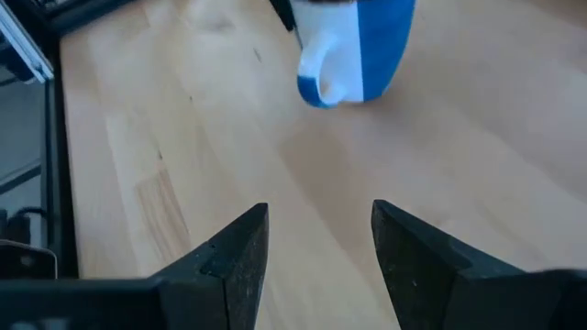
> Vertical offset of the blue mug at 367,46 w.r.t. gripper axis, tool frame.
up 6.0 cm
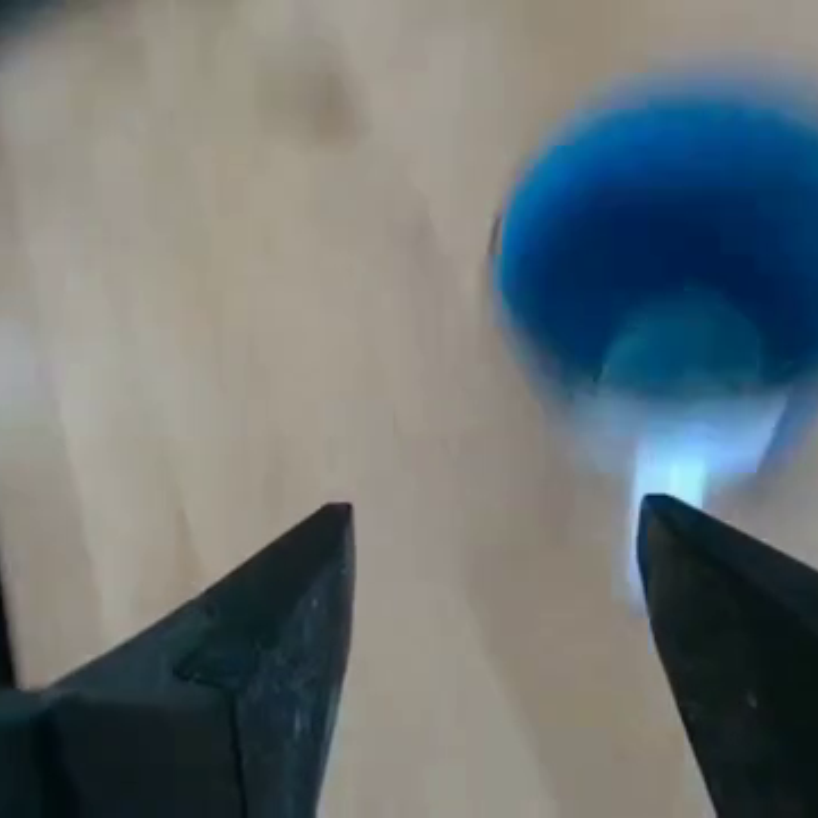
> Vertical offset of the blue mug at 696,237 w.r.t. gripper axis, tool frame.
up 2.9 cm
